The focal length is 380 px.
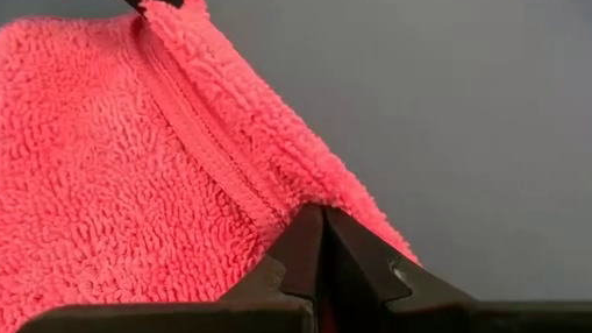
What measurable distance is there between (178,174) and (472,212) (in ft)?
0.287

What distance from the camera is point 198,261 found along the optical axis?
112 mm

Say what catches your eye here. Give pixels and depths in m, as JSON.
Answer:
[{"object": "towel", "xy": [64, 192], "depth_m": 0.118}]

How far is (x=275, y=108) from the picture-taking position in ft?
0.368

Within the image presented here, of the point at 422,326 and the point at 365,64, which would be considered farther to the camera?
the point at 365,64

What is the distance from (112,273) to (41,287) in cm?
2.2

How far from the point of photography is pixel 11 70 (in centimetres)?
11.8

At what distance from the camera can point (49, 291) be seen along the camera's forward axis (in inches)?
4.37

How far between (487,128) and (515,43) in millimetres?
34

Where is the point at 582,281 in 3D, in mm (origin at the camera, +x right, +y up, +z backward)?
(73, -29, -97)

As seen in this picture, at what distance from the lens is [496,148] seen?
109mm

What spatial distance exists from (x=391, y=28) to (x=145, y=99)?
0.085 meters

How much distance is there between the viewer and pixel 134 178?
0.392 ft

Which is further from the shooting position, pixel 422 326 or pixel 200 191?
pixel 200 191

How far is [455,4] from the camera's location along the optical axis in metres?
0.127

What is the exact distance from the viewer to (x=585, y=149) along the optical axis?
0.360 feet

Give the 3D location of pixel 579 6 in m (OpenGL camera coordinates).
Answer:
(0.096, 0.054, -0.127)

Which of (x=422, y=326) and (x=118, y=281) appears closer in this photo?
(x=422, y=326)
